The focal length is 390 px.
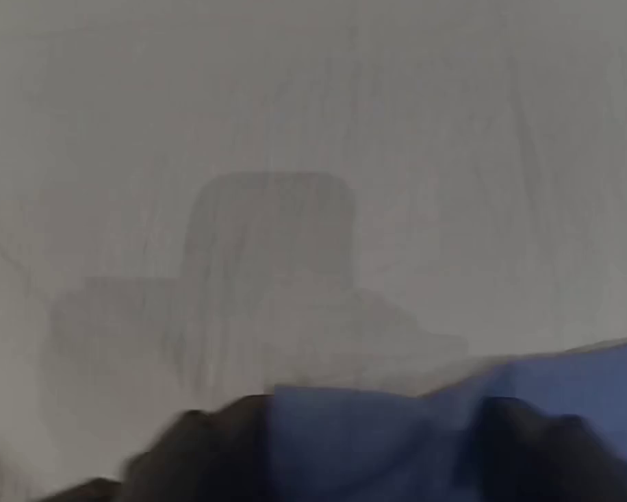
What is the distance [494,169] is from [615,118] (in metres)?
0.079

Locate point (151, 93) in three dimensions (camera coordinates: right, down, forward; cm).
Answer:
(-6.3, -5.8, 13.3)

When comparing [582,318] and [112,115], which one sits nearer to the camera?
[582,318]

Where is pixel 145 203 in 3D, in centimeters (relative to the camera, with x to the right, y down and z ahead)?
(-5.6, -1.5, 12.2)

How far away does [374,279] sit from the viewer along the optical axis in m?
0.116

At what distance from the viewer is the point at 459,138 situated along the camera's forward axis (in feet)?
0.421

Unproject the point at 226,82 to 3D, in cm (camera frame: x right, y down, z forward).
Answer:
(-3.4, -6.1, 13.4)

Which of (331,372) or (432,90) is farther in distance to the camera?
(432,90)

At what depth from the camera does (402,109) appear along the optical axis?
0.131 m

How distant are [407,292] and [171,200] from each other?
80mm

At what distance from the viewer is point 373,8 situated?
0.475 feet

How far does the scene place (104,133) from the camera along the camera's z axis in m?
0.129

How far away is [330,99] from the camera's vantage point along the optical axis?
13.2 cm

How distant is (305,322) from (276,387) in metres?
0.021

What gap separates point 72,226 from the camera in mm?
120

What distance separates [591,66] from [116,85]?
21.3 cm

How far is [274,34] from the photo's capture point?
5.52 inches

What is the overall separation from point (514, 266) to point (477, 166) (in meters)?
0.038

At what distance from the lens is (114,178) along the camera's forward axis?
4.91 inches

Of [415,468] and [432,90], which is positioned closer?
[415,468]

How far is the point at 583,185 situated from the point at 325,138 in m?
0.101
